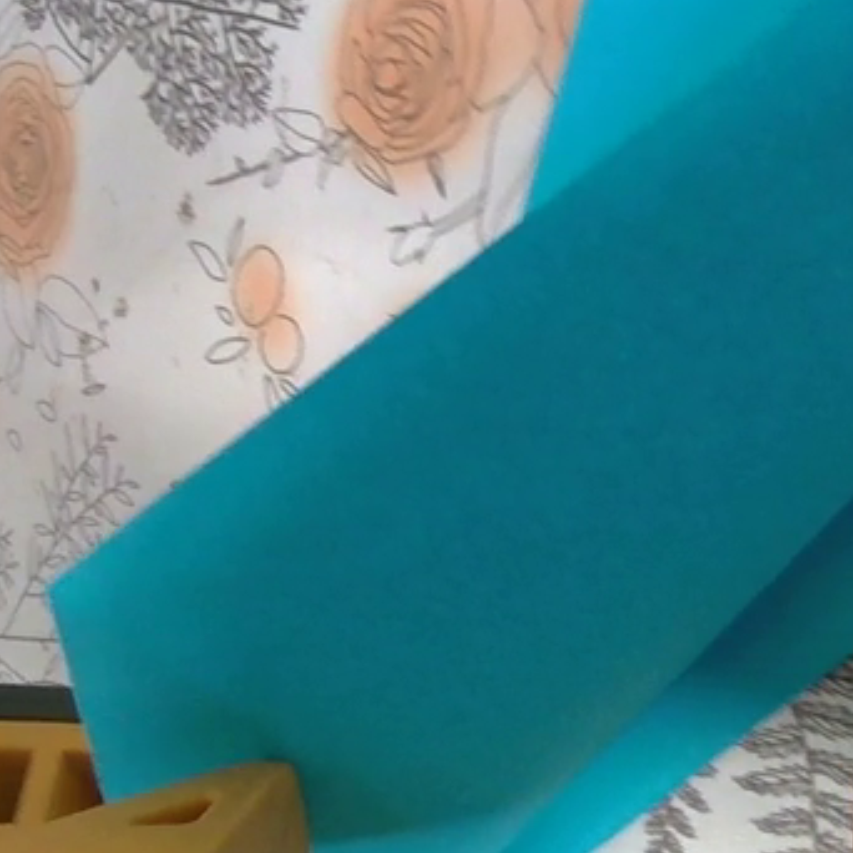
Question: Is the paper located at x=724, y=407 left or right of the gripper, and by how much?
Answer: Measured left/right from the fingertips, the paper located at x=724, y=407 sits 0.011 m to the right.

